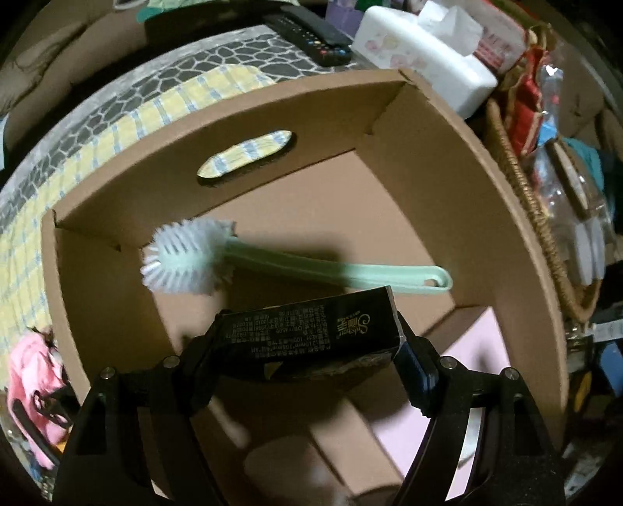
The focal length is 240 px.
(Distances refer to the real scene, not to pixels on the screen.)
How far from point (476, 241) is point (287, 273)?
127 mm

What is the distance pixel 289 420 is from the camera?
0.432ft

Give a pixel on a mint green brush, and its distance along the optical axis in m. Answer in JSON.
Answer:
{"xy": [187, 262], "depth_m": 0.120}

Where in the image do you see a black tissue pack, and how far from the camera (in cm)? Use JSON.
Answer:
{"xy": [307, 334], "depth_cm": 8.7}

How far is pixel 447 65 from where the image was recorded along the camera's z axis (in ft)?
0.511

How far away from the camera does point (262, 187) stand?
17.2 centimetres

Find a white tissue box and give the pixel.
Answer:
[421,50]

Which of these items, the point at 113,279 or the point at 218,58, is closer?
the point at 113,279

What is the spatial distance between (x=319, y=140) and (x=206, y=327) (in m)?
0.146

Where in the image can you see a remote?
(311,28)

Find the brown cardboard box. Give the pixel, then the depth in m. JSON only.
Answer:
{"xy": [423, 118], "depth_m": 0.119}

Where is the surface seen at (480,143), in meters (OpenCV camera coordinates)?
(0.100, -0.063, 0.105)

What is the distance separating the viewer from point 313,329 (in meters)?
0.088

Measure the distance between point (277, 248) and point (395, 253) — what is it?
88mm

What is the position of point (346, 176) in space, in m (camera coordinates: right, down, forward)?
(0.030, -0.060, 0.185)

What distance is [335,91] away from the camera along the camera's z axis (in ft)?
0.345

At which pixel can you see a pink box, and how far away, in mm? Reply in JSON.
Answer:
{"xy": [477, 344], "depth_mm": 122}

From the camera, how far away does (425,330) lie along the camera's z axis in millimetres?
163

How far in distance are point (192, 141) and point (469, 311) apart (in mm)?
205

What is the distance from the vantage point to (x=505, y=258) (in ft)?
0.367

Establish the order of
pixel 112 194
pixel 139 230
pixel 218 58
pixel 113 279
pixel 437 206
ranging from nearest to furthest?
pixel 112 194
pixel 113 279
pixel 139 230
pixel 437 206
pixel 218 58

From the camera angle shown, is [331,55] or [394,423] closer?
[394,423]

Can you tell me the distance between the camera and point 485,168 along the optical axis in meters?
0.101
